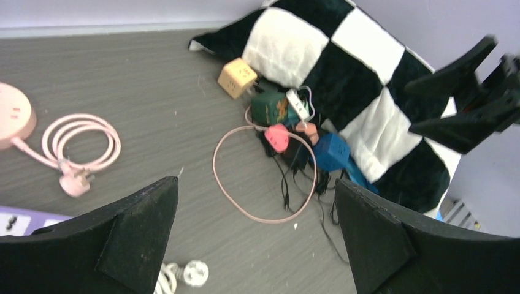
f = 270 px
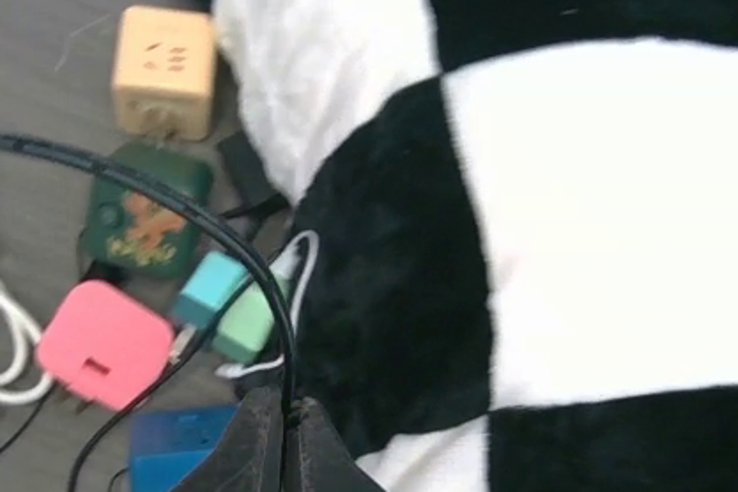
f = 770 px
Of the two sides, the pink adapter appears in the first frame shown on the left.
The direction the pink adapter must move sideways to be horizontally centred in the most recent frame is right.
